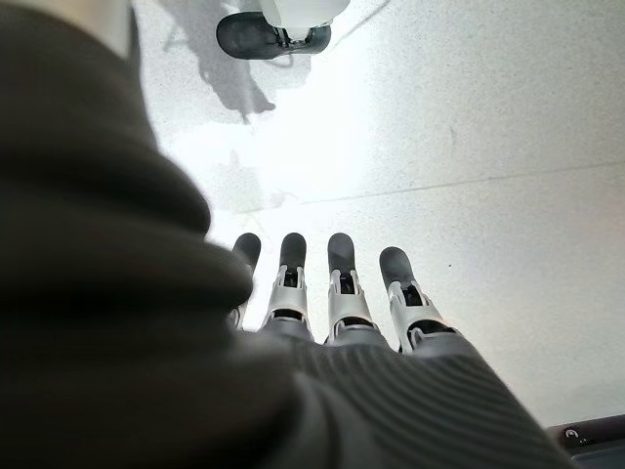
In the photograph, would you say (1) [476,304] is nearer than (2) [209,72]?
No

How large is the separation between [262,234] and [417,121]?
354 mm

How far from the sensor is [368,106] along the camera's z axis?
0.503 metres

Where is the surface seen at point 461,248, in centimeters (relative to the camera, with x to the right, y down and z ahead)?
(36.6, 2.5, 60.9)

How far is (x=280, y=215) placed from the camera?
1.901 ft

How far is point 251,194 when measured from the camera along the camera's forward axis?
0.563 meters

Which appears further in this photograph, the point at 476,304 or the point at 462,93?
the point at 476,304

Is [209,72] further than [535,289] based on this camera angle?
No

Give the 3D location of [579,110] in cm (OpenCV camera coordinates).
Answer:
(52.7, -22.7, 51.0)

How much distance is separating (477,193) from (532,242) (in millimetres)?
183

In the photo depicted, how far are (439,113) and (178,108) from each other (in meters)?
0.455

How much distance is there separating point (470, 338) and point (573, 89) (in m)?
0.549

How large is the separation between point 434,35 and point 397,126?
14.2 centimetres

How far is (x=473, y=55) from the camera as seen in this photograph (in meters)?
0.473

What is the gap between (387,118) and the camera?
51.0 centimetres

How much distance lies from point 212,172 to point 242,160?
0.201 ft

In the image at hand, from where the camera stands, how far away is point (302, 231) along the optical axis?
593 mm

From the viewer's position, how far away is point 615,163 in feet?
1.809

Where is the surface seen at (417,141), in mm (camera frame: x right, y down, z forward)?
(235, -173, 525)

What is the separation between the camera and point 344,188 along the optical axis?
1.831 ft

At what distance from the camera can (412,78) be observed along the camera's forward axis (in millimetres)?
486
